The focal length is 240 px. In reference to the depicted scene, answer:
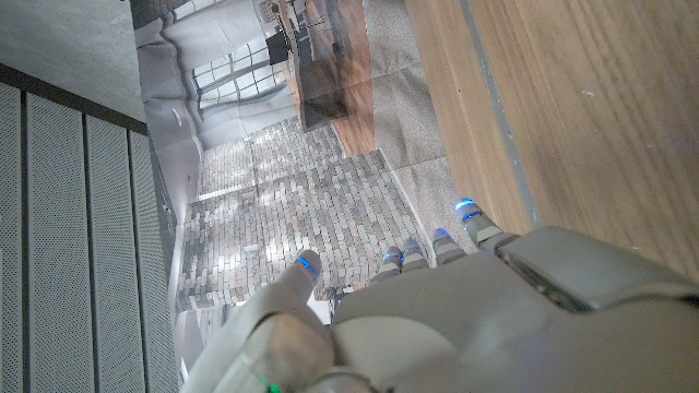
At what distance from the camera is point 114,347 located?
112.2cm

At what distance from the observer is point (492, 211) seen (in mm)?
325

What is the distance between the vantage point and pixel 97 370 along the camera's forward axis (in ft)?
3.46

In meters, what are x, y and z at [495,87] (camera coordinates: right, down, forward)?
(0.143, -0.110, 0.240)

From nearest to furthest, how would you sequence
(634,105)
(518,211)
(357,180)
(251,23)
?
(634,105) < (518,211) < (357,180) < (251,23)

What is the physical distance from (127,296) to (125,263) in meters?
0.15

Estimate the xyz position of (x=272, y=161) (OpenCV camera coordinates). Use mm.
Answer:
(-209, -117, 646)

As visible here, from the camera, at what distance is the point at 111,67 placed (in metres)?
1.12

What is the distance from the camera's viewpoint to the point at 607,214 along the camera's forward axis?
14.3 centimetres

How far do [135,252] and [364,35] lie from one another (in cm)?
149.5

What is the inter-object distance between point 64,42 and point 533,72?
1597 millimetres

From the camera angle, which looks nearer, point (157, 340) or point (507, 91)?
point (507, 91)

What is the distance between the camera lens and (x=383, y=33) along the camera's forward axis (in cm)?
58.7

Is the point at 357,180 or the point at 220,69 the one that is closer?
the point at 357,180

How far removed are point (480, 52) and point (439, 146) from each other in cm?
28.7

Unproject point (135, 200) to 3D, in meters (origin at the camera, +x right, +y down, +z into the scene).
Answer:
(-1.200, -0.043, 1.353)

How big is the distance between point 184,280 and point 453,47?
2.681 ft

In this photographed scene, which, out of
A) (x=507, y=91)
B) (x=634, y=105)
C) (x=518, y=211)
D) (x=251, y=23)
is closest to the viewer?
(x=634, y=105)

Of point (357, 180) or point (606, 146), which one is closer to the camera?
point (606, 146)

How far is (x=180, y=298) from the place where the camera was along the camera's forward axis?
2.277 feet

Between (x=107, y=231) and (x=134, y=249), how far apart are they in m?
0.14

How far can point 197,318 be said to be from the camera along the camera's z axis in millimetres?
678

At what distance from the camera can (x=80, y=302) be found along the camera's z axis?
105.1 centimetres
